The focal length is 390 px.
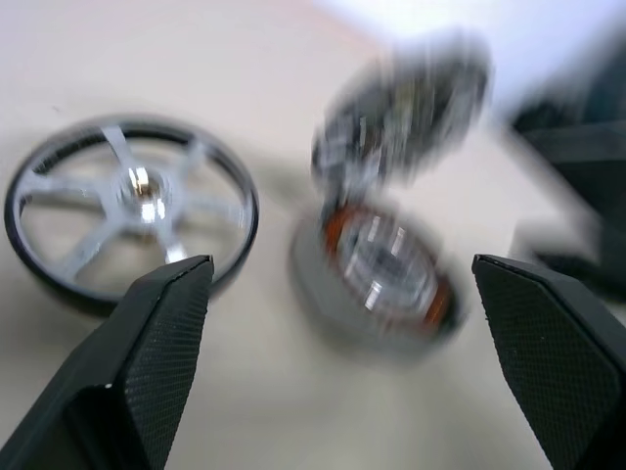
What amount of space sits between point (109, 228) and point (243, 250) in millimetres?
49

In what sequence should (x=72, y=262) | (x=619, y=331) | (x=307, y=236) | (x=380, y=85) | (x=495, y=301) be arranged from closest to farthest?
1. (x=619, y=331)
2. (x=495, y=301)
3. (x=72, y=262)
4. (x=380, y=85)
5. (x=307, y=236)

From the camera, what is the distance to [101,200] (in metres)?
0.130

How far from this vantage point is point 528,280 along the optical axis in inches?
3.06

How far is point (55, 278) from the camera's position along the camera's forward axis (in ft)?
0.366

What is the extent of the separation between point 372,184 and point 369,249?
0.037 meters

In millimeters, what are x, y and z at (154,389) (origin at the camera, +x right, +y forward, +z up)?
(-27, 65, -25)

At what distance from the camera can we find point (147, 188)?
13.7 centimetres

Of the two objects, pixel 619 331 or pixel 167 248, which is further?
pixel 167 248

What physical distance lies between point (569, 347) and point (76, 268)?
0.127m

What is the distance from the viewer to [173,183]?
0.468 ft

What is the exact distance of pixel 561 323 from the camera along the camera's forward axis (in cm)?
6.7

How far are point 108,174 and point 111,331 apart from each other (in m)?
0.126

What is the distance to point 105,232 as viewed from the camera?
12.5 cm

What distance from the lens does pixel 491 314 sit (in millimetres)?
95

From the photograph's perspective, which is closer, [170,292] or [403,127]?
[170,292]

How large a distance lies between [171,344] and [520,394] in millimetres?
72

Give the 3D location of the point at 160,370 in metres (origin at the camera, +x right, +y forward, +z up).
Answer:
(-0.027, 0.068, -0.023)

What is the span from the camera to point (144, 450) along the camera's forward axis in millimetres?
62

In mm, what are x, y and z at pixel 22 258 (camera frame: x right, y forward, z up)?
(-86, 113, -6)

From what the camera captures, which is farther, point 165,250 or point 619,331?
point 165,250

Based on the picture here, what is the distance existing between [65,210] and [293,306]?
101mm

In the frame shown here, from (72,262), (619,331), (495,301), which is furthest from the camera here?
(72,262)
